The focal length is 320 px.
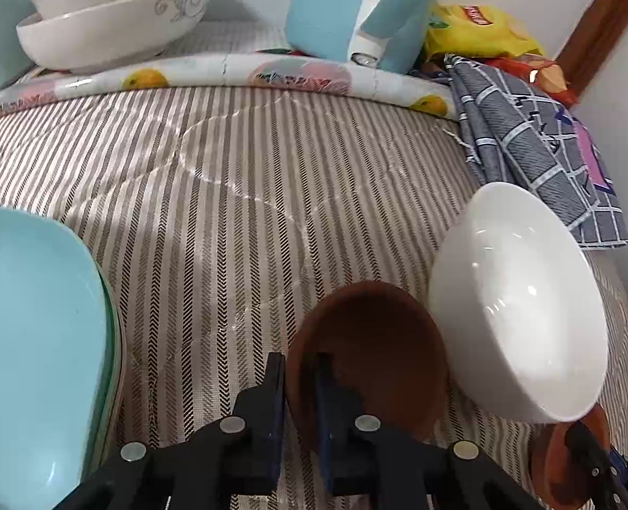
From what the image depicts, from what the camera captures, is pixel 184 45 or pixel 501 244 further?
pixel 184 45

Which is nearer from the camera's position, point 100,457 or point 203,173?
point 100,457

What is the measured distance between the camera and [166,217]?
0.157 metres

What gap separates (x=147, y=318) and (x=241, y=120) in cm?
14.9

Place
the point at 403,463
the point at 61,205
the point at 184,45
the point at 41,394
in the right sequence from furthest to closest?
the point at 184,45
the point at 61,205
the point at 41,394
the point at 403,463

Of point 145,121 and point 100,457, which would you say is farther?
point 145,121

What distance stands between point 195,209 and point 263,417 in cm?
11.9

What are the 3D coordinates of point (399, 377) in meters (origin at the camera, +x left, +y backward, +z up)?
(-0.037, -0.126, -0.052)

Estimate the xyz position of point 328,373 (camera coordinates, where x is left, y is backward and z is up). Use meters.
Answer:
(-0.005, -0.103, -0.040)

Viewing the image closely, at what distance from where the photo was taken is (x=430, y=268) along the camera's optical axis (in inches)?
7.11

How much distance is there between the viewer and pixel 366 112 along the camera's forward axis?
0.822 feet

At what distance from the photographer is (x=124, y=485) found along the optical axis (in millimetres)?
47

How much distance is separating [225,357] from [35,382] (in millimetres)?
88

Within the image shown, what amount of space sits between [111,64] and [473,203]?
276mm

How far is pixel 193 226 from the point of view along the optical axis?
0.519 ft

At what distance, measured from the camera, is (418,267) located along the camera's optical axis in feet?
0.588

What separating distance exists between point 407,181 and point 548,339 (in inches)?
5.57

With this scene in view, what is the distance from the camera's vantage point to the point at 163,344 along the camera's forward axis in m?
0.124

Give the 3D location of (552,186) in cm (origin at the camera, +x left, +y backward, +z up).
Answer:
(-18.2, -19.1, 5.6)

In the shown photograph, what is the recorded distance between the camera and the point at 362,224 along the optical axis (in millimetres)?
185

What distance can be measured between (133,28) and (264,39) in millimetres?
163

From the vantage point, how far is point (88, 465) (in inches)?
2.35

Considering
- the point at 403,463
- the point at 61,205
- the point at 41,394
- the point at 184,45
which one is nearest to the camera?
the point at 403,463
